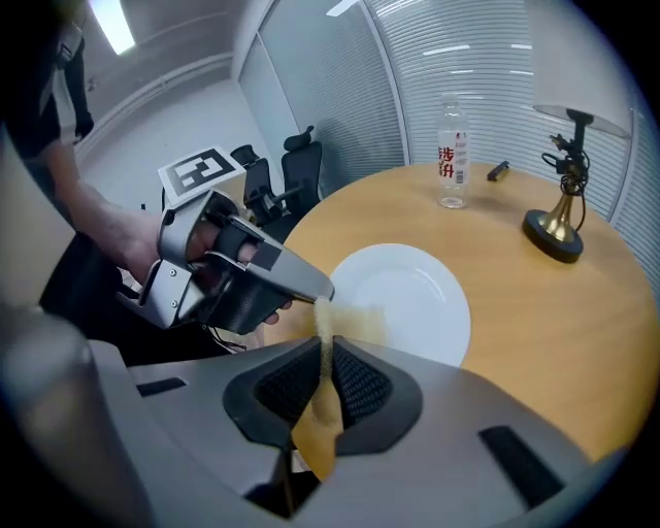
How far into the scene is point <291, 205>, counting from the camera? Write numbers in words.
one hundred forty centimetres

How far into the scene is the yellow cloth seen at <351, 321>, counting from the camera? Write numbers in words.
twelve centimetres

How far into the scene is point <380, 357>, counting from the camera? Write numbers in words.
seven centimetres

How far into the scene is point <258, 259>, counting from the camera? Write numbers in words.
eleven centimetres

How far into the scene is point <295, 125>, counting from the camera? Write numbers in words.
one hundred twenty-nine centimetres

